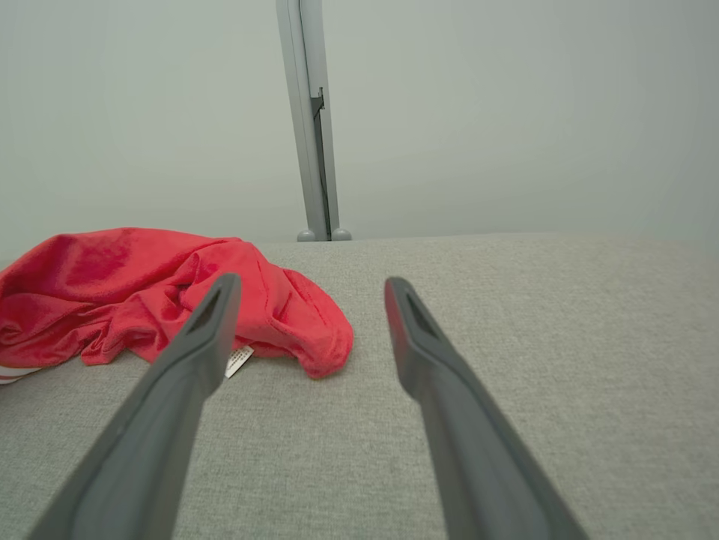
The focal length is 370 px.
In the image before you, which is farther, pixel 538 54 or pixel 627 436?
pixel 538 54

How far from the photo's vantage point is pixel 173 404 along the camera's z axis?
0.06 meters

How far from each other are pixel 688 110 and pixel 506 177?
27.3cm

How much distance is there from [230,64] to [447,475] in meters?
0.67

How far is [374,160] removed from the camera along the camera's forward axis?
0.65m

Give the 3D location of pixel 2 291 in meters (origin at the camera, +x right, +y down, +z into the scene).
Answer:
(-0.245, 0.015, 0.220)

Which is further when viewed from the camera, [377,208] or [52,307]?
[377,208]

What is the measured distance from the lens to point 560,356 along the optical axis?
256 mm

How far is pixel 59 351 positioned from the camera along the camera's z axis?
0.25 metres

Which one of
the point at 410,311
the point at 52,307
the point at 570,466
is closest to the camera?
the point at 410,311

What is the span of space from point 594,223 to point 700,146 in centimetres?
18.6

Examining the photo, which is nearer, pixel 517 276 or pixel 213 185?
pixel 517 276

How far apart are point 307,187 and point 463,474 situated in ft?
2.16

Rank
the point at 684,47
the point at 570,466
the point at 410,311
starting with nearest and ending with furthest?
the point at 410,311 → the point at 570,466 → the point at 684,47

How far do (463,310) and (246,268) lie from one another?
172mm

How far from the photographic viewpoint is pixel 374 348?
0.864 feet

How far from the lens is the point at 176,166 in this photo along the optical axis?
0.67 metres

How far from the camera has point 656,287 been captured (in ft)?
1.05

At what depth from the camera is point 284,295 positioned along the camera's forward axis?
252mm

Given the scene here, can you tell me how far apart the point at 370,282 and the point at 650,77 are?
562 mm

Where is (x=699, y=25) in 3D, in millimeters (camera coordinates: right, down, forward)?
(478, -343, 528)

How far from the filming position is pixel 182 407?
65 millimetres

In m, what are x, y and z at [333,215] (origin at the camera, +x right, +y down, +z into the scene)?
(-0.051, -0.106, 0.709)
